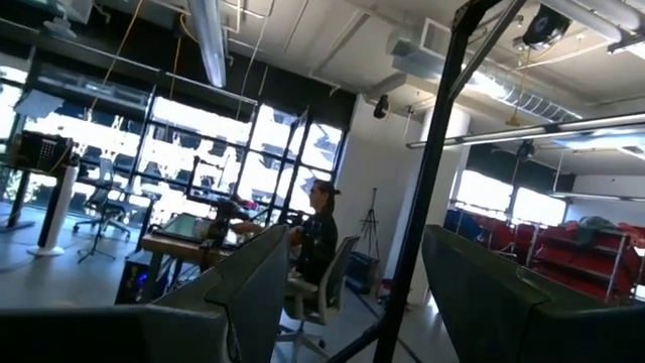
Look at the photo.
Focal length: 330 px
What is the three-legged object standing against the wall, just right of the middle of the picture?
A black tripod
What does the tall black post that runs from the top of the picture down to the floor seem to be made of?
Metal
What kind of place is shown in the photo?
It is an indoor workshop or lab with big windows and exposed ceiling pipes.
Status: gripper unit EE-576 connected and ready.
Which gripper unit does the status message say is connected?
EE-576
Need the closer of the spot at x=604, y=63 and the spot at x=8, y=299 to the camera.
the spot at x=8, y=299
